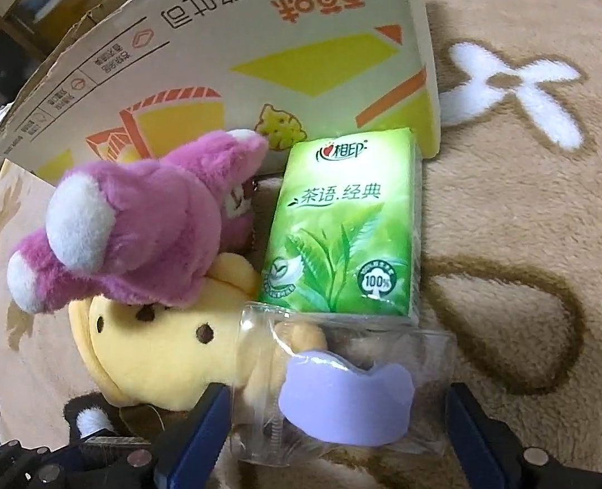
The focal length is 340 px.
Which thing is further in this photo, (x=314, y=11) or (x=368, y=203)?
(x=368, y=203)

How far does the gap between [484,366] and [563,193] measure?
0.08 meters

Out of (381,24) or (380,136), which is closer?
(381,24)

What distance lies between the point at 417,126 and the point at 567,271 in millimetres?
79

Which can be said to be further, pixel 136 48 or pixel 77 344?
pixel 77 344

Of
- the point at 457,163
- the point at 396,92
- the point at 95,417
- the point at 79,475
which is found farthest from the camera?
the point at 95,417

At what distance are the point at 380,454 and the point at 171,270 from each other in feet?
0.31

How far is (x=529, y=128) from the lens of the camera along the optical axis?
0.413 ft

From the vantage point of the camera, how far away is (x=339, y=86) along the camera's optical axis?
11.0 cm

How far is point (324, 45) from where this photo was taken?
94mm

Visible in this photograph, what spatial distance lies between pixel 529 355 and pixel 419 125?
9.4 cm

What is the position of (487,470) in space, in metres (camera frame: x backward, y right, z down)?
(-0.061, 0.045, 0.054)

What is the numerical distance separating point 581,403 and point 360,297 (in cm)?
8.9

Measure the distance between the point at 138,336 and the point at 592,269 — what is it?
171 mm

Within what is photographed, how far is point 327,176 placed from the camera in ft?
0.40

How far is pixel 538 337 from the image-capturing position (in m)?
0.10

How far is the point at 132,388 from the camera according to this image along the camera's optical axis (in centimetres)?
11.2

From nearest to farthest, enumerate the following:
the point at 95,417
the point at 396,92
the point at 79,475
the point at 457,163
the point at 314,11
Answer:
the point at 79,475 → the point at 314,11 → the point at 396,92 → the point at 457,163 → the point at 95,417

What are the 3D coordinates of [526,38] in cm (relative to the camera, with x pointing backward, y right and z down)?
(-14.5, 12.6, -13.2)

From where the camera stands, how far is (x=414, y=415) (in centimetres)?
9.8

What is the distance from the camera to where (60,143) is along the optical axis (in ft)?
0.48

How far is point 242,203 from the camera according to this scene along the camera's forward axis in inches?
5.56

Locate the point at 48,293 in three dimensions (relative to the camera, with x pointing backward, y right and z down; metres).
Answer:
(-0.079, -0.073, 0.010)
